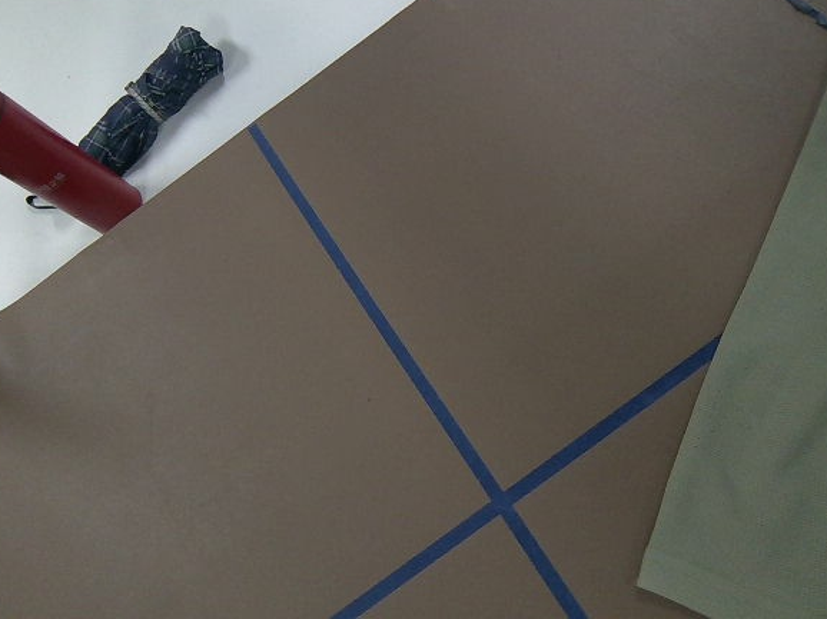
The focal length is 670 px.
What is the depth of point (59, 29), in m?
0.915
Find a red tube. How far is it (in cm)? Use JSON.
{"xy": [33, 149], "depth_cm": 64.6}
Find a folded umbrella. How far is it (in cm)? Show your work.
Position in the image: (149, 96)
Endpoints: (132, 82), (170, 117)
Apparent size = sqrt((170 - 132)^2 + (117 - 82)^2) = 52 px
True size: about 6.0 cm
Distance from the camera = focal length * true size / apparent size = 670 * 6.0 / 52 = 77.3 cm
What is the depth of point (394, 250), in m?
0.531
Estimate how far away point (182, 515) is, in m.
0.504
